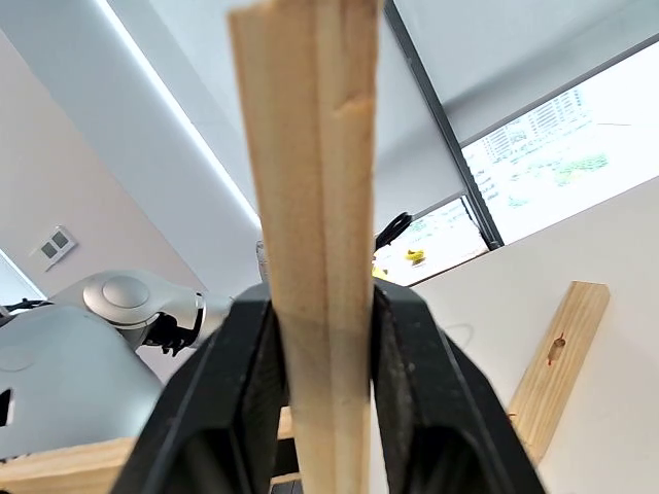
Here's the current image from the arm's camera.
[request] Depth reading at the surface at 440,133? Tell me briefly.
[reply] Looks like 136 cm.
[request] The surface at 355,406 is how far from the surface at 432,337? Tell me briefly.
[reply] Looks like 4 cm.
[request] What's the front-to-back distance from the surface at 355,406 to the surface at 465,165, relative to the camera? Tell me briefly.
[reply] About 132 cm.
